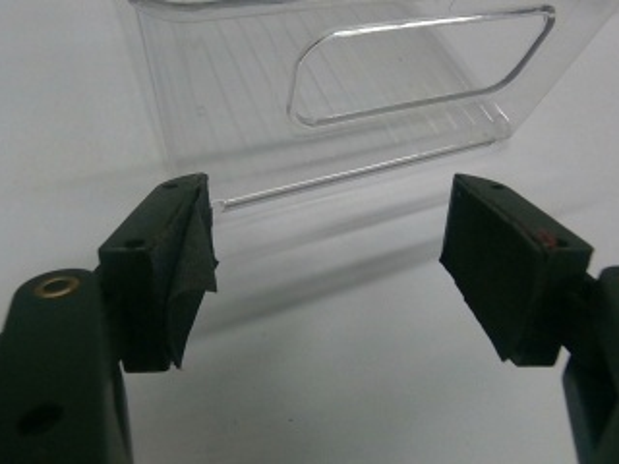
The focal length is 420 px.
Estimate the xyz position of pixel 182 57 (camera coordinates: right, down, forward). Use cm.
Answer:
(-5.7, -7.9, 18.8)

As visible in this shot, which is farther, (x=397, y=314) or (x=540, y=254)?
(x=397, y=314)

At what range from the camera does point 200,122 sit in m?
0.171

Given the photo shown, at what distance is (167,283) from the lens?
78 millimetres

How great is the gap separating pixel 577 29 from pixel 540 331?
25.5 centimetres

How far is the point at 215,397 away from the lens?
12.4 centimetres

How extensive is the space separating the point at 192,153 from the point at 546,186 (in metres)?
0.153

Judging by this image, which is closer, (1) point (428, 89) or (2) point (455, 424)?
(2) point (455, 424)

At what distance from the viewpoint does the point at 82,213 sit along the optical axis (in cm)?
14.5

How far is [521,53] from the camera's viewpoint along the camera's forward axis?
0.766ft

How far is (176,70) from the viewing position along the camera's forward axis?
183 mm

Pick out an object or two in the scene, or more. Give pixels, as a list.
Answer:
- clear bin [325, 87]

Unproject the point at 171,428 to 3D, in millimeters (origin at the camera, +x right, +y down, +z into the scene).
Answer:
(-39, 56, 119)

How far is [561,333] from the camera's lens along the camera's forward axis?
79 millimetres

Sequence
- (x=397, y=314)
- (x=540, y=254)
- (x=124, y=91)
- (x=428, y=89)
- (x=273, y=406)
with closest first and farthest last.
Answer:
(x=540, y=254)
(x=273, y=406)
(x=397, y=314)
(x=124, y=91)
(x=428, y=89)

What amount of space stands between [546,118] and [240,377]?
191mm

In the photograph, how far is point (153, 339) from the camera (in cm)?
7.6

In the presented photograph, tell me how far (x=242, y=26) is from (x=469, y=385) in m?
0.186
